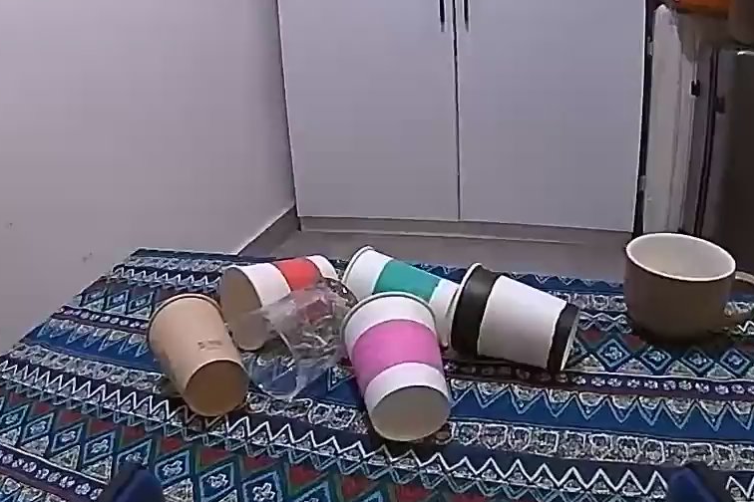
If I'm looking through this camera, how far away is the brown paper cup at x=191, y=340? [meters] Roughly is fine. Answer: about 0.44 meters
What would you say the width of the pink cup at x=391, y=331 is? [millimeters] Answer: about 60 millimeters
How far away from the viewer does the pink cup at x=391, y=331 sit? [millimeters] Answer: about 427 millimeters
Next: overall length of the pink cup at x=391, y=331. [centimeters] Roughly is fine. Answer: about 11 centimeters
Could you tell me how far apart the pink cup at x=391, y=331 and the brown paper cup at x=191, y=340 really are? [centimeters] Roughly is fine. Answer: about 15 centimeters
